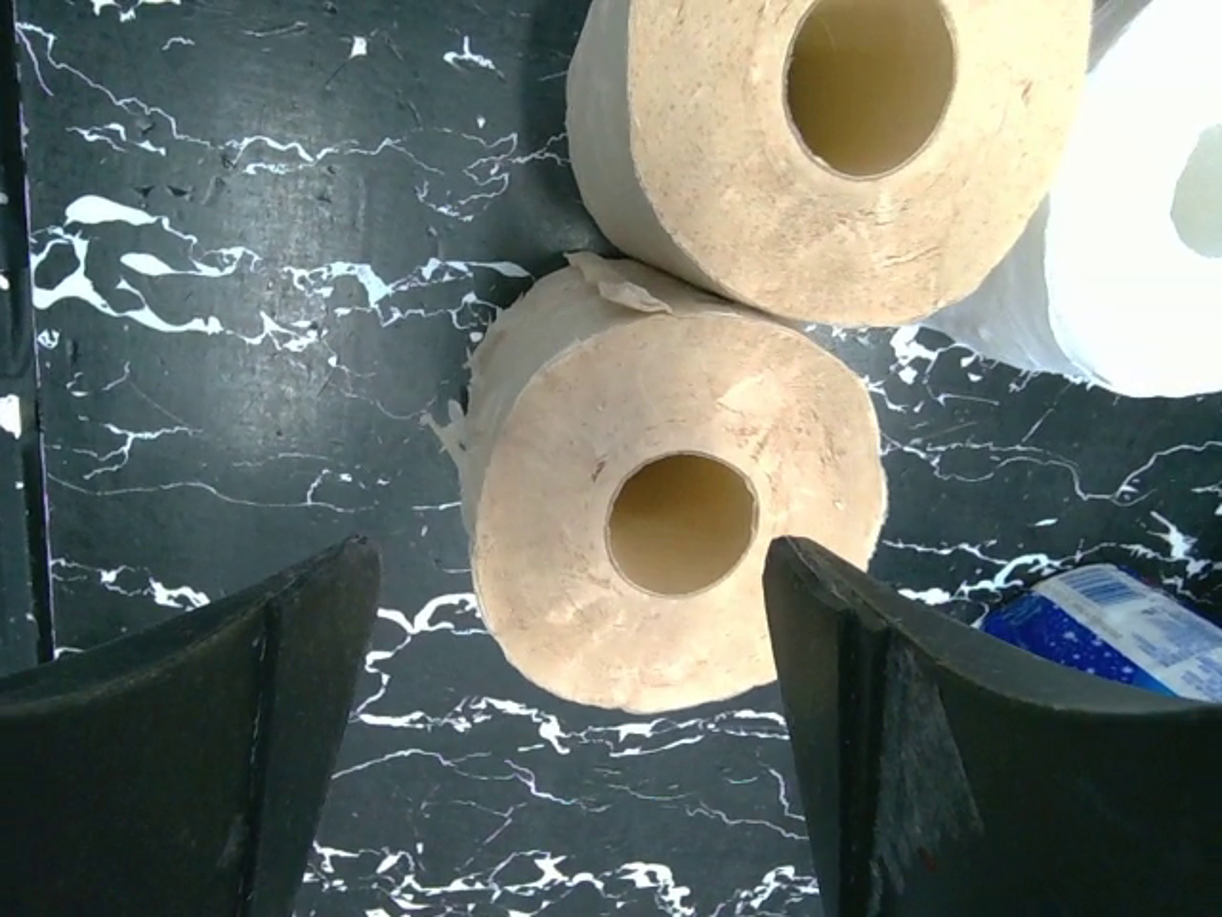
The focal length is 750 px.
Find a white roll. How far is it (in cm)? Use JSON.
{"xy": [1104, 297], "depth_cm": 19.5}
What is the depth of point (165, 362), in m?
0.26
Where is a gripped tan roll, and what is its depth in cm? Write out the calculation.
Location: (652, 430)
Edges: (564, 696), (737, 308)
Span in the image = √((737 − 564)² + (696 − 308)²) = 425 px
True span ≈ 11.1 cm
Depth = focal length × true span ÷ span in the image = 750 × 11.1 ÷ 425 = 19.6 cm
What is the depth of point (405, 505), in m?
0.29
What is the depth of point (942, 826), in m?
0.07
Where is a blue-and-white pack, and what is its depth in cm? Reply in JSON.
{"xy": [1093, 619], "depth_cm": 31.8}
